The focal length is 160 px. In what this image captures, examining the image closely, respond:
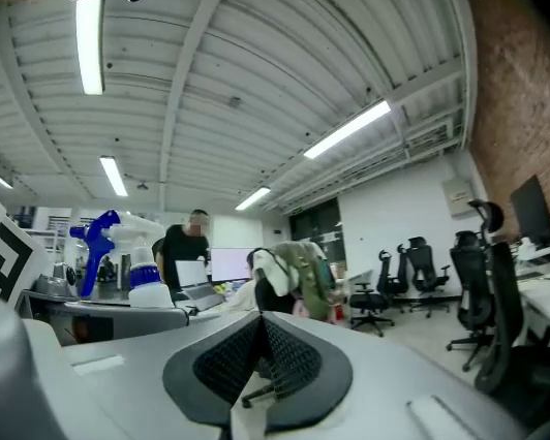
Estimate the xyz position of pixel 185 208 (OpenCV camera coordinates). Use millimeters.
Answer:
(-1752, -253, 2794)

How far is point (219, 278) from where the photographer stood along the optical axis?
1316 millimetres

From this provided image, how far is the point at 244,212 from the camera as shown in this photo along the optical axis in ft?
11.236

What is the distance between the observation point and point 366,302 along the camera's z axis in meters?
1.620

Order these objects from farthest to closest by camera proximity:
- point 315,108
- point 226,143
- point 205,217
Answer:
point 226,143 → point 315,108 → point 205,217

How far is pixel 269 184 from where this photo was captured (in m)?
2.745

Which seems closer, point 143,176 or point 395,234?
point 143,176

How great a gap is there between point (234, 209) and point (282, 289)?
283.0 cm

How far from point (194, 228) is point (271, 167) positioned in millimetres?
1703

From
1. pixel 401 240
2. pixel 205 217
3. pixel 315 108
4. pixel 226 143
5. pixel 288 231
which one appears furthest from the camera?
pixel 288 231

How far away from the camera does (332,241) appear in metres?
3.302

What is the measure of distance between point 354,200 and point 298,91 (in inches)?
92.59

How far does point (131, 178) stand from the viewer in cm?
196.1

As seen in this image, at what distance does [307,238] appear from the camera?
149.18 inches

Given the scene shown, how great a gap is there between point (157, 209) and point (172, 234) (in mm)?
2169

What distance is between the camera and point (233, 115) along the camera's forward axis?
5.045ft

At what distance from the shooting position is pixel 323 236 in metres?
3.486

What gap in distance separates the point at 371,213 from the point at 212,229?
3.075 meters

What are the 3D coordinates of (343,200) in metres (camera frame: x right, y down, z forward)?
(1.465, -0.416, 3.215)

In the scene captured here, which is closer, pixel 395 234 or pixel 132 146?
pixel 132 146

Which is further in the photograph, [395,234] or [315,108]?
[395,234]

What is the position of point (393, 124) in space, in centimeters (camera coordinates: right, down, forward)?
(160.4, -130.3, 168.7)

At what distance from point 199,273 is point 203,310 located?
35.7cm
